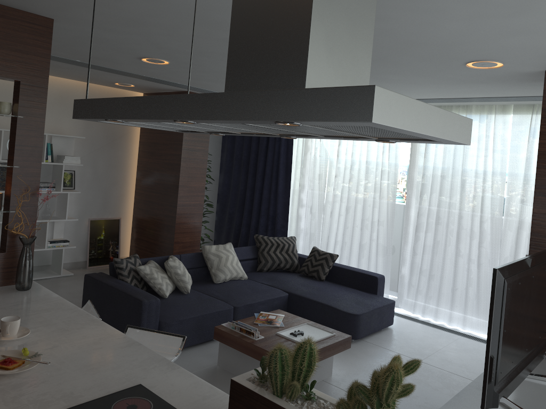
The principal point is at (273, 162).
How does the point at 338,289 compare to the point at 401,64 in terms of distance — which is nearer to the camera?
the point at 401,64

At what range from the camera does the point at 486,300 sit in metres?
5.19

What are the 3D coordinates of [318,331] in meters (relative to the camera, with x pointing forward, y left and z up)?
(3.91, -0.38, -1.40)

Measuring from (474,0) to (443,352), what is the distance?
3630 millimetres

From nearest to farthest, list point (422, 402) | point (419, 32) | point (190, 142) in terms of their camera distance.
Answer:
point (419, 32) → point (422, 402) → point (190, 142)

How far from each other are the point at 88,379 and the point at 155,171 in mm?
4839

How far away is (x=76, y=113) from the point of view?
1.43 metres

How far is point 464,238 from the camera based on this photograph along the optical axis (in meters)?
5.39

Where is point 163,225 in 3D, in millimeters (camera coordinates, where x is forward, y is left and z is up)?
(6431, 1489, -854)

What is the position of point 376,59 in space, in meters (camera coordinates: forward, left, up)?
(3.53, -0.77, 0.77)

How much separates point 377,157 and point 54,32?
4.12 metres

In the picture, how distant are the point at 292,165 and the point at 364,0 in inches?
240

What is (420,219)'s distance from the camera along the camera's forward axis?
5.70m

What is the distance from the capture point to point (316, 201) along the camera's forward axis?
22.5ft

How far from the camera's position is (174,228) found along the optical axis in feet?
20.6

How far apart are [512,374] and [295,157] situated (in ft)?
16.0

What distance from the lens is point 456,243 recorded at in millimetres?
5402

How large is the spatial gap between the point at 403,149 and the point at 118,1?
4340 mm

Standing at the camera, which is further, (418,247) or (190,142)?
(190,142)

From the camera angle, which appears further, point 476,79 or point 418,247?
point 418,247

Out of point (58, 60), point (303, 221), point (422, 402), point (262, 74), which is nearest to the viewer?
point (262, 74)

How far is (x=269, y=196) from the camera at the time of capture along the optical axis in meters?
7.38

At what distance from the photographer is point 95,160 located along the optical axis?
260 inches
